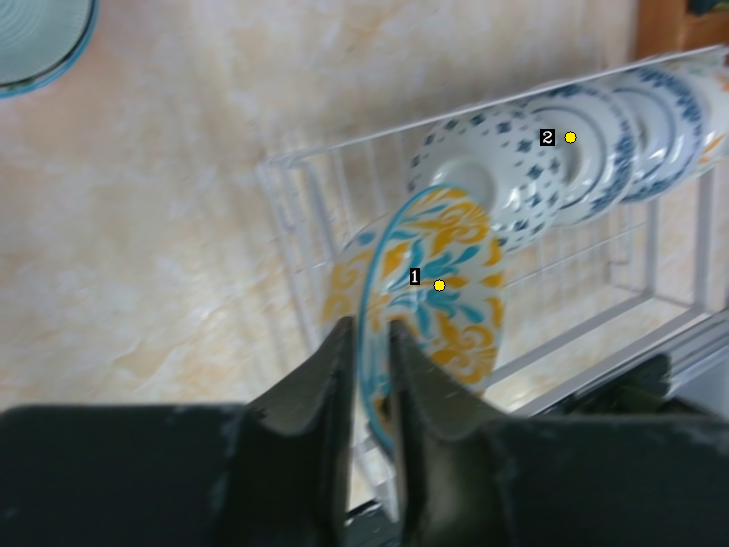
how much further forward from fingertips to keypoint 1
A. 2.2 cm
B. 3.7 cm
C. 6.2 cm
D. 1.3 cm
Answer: C.
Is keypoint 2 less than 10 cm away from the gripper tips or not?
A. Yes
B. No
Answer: B.
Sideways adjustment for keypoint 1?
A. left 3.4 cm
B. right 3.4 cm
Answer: B.
